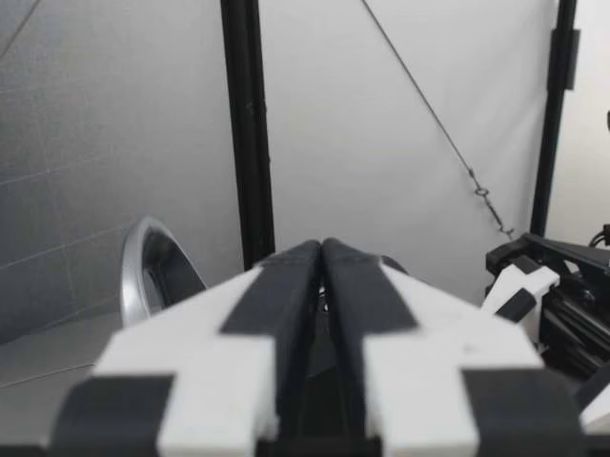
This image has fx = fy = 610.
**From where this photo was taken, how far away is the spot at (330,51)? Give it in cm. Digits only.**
49

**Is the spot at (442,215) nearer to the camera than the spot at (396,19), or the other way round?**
spot at (396,19)

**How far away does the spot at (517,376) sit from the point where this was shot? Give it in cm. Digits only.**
6

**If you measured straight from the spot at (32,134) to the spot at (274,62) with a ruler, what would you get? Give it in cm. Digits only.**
18

